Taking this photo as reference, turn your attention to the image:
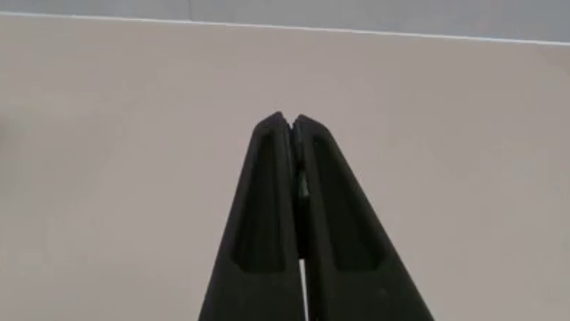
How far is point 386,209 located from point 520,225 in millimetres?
104

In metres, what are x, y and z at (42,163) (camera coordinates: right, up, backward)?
(-0.223, -0.003, -0.417)

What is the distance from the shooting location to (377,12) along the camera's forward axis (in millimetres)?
730

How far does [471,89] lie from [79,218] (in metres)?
0.415

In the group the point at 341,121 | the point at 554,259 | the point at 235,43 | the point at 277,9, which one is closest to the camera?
the point at 554,259

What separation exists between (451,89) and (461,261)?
0.743 ft

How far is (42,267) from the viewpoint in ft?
1.118

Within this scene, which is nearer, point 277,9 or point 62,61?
point 62,61

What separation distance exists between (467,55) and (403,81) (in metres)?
0.106

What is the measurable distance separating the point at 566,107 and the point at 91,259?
482 mm

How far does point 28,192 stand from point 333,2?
524mm

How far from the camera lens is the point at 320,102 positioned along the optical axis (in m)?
0.493

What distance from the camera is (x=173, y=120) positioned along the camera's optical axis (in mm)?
467

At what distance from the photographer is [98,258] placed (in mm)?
347

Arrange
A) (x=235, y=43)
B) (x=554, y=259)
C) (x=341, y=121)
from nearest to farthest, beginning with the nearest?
(x=554, y=259) → (x=341, y=121) → (x=235, y=43)

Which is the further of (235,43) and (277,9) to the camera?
(277,9)

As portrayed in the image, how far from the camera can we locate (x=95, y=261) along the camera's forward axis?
0.344m

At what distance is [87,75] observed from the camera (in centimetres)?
52.4

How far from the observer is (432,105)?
49.4cm

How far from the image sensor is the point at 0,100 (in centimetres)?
48.8

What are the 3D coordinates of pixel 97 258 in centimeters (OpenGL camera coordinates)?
(-14.1, -7.3, -34.7)

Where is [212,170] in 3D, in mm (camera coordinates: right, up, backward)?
(-66, -9, -415)

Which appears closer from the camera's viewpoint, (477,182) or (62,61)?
(477,182)
